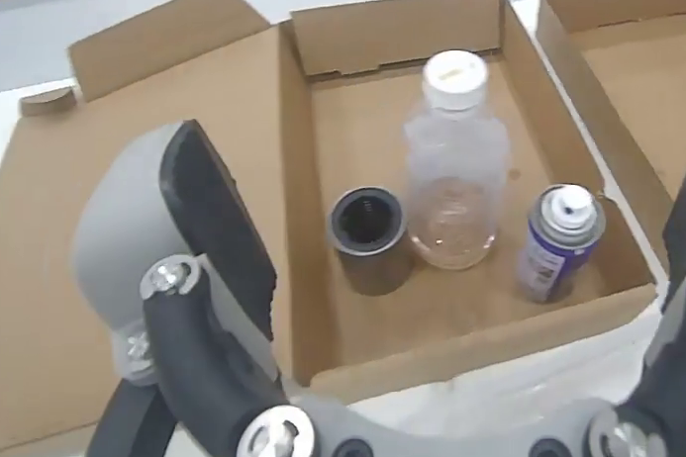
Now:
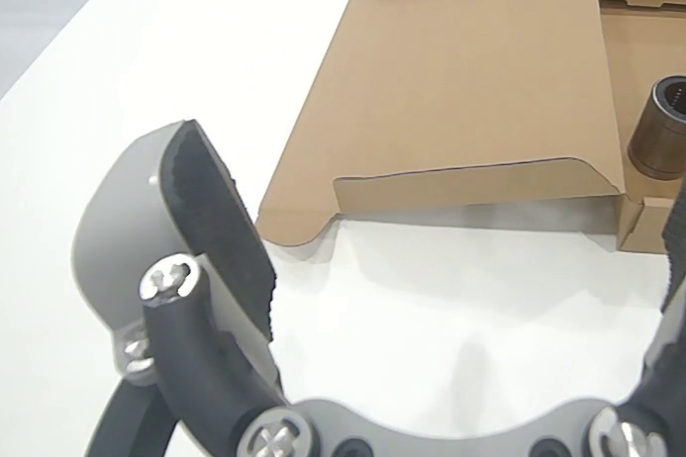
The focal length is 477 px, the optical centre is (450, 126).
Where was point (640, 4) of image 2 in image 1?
[356, 71]
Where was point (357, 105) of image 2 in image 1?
[10, 304]
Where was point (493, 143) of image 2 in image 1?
hidden
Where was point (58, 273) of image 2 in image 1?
out of view
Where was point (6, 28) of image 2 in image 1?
out of view
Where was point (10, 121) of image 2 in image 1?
out of view
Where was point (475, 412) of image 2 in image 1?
out of view
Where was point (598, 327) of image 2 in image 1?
out of view
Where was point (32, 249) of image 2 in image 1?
out of view
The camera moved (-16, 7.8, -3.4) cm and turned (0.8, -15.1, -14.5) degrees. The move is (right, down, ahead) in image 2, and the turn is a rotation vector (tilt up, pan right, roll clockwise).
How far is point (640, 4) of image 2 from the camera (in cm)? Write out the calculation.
In image 1: (356, 71)
Lens distortion: small
Corrected for the turn = (356, 71) rotated by (-0.8, 15.1, 14.5) degrees = (497, 73)
Disparity in x = 497 - 640 = -143 px
Pixels from centre = 497 - 450 = 47 px
Depth = (focal length * move right - pixels from centre * move ahead) / disparity = (477 * (-16) - 47 * (-3.4)) / (-143) = (-7632 - (-159.8)) / (-143) = -7472.2 / (-143) = 52.3 cm
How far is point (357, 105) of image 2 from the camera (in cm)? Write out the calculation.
In image 1: (10, 304)
Lens distortion: too large to triangulate
Depth: about 42.4 cm
